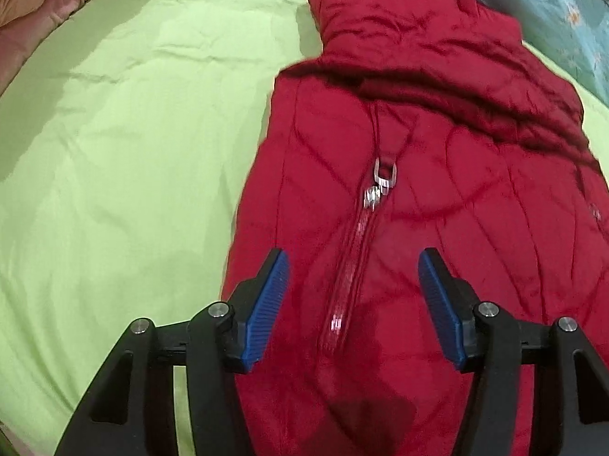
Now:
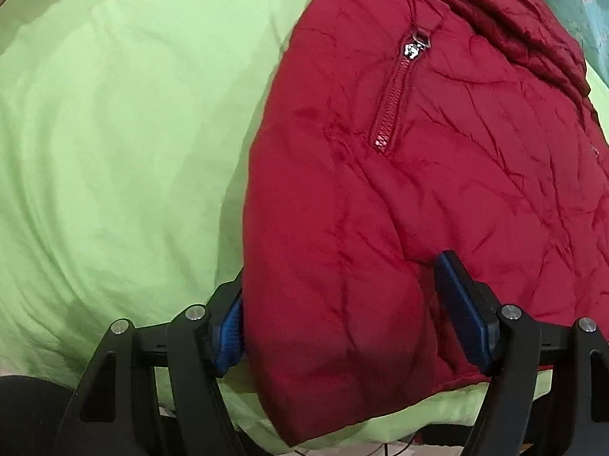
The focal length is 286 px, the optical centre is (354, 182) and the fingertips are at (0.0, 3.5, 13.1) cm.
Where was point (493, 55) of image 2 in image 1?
[474, 151]
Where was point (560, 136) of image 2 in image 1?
[553, 228]
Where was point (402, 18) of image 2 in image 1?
[362, 146]
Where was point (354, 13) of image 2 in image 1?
[302, 167]
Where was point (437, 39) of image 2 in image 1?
[404, 161]
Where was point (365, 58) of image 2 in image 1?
[313, 237]
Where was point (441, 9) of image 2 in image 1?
[409, 117]
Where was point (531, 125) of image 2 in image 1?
[516, 234]
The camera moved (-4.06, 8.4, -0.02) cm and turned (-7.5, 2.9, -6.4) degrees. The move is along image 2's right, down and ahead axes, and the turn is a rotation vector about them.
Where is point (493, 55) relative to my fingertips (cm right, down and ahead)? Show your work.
In image 1: (474, 151)
Lens distortion: too large to triangulate
Estimated depth: about 25.7 cm
Right of the camera: about 14.8 cm
Down from the camera: about -13.5 cm
From the fingertips = (right, down, depth) - fingertips = (14.8, -13.5, 25.7) - (0.0, 3.5, 13.1) = (14.8, -17.0, 12.6) cm
Would the fingertips close on that exact spot? no
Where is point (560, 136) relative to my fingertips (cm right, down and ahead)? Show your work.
In image 1: (553, 228)
Lens distortion: too large to triangulate
Estimated depth: about 24.2 cm
Right of the camera: about 21.9 cm
Down from the camera: about -4.8 cm
From the fingertips = (right, down, depth) - fingertips = (21.9, -4.8, 24.2) - (0.0, 3.5, 13.1) = (21.9, -8.3, 11.1) cm
Would the fingertips close on that exact spot? no
